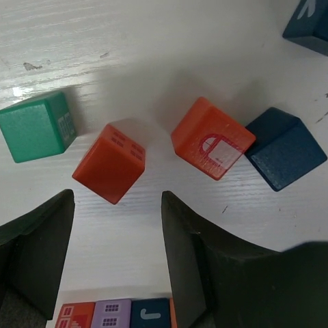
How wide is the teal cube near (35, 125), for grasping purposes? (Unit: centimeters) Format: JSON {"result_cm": 3.9}
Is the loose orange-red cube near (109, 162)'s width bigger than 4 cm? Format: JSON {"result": false}
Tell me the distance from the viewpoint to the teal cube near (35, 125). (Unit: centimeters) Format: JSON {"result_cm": 13.6}
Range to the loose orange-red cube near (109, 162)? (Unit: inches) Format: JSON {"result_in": 5.5}
